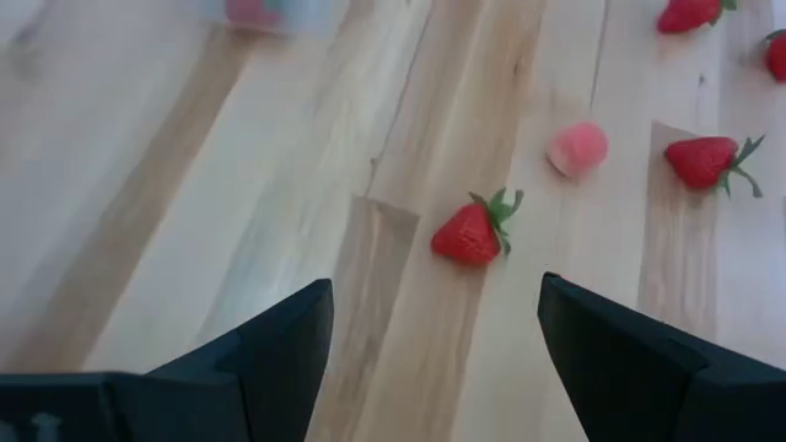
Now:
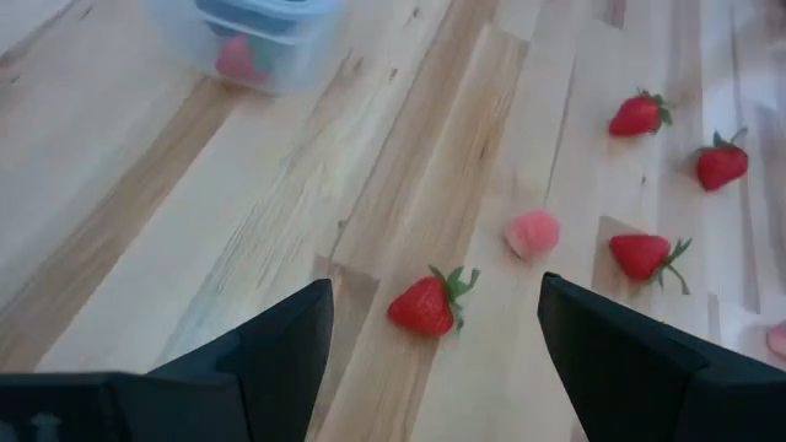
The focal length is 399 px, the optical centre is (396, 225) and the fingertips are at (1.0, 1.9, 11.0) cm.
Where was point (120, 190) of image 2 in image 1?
[151, 156]
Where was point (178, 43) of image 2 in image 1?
out of view
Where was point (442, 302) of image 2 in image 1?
[487, 229]
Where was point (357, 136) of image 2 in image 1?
[380, 69]
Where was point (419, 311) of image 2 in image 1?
[462, 241]
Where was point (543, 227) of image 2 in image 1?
[589, 141]
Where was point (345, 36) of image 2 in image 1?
out of view
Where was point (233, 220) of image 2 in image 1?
[265, 170]
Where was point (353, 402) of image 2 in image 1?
[405, 335]
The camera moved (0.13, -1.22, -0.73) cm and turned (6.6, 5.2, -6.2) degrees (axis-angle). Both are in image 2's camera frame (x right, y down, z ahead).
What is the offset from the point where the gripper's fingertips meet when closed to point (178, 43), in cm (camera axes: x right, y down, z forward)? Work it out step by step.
Same point in image 1: out of view, so can't triangulate
Depth by eye ≈ 24.4 cm
Right of the camera ≈ -13.5 cm
Down from the camera ≈ -11.3 cm
Offset = (right, down, depth) - fingertips = (-13.5, -11.3, 24.4) - (1.0, 1.9, 11.0) = (-14.5, -13.2, 13.4) cm
Would closing now pinch that exact spot? no
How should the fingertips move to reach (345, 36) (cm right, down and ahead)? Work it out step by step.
Same point in image 1: out of view, so can't triangulate
Depth by eye ≈ 30.9 cm
Right of the camera ≈ -4.0 cm
Down from the camera ≈ -14.8 cm
Offset = (right, down, depth) - fingertips = (-4.0, -14.8, 30.9) - (1.0, 1.9, 11.0) = (-5.0, -16.7, 19.9) cm
Would closing now pinch that exact spot? no
